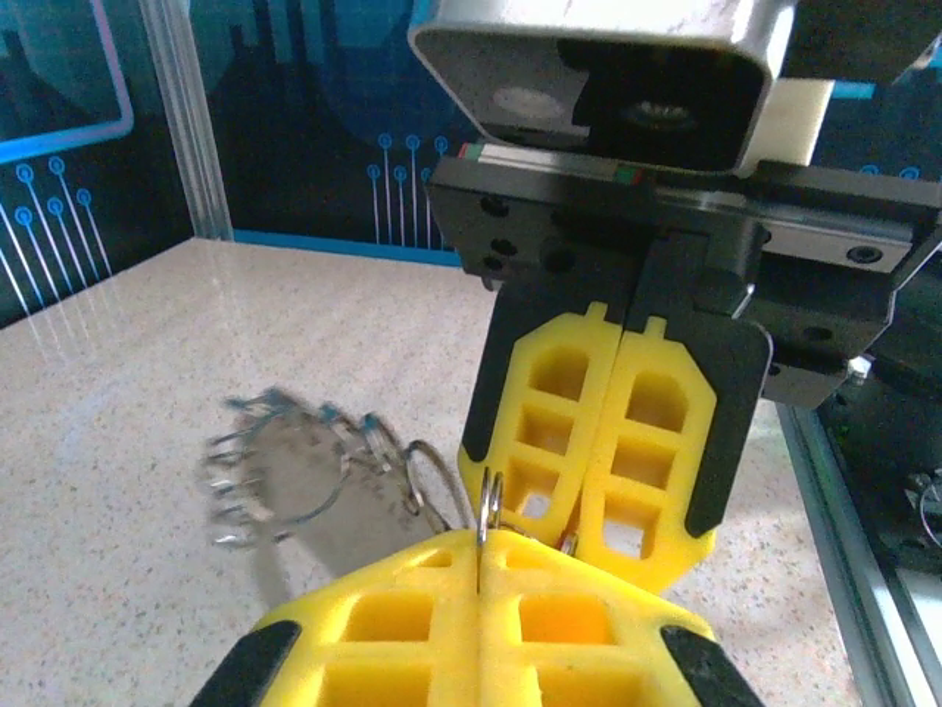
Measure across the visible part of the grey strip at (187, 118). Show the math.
Actual span ~ 4.9 cm
Edges: (169, 123), (208, 114)
Span in pixels = sqrt((208 - 169)**2 + (123 - 114)**2) = 40 px
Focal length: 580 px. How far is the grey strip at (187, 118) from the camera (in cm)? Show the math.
Distance from the camera = focal length * actual span / span in pixels = 580 * 4.9 / 40 = 71.0 cm
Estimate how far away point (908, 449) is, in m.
0.356
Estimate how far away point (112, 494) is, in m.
0.362
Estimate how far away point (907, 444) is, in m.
0.356
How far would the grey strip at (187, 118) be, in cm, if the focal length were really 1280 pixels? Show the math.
Distance from the camera = focal length * actual span / span in pixels = 1280 * 4.9 / 40 = 156.8 cm
